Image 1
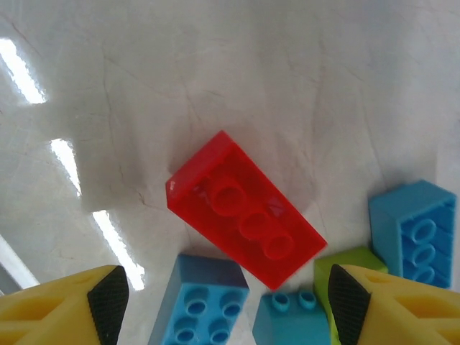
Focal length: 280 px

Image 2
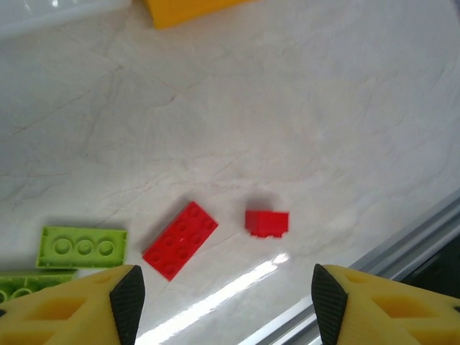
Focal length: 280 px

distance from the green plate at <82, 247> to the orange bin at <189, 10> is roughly 221 mm
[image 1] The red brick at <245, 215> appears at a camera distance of 106 mm.
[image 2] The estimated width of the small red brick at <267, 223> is 25 mm.
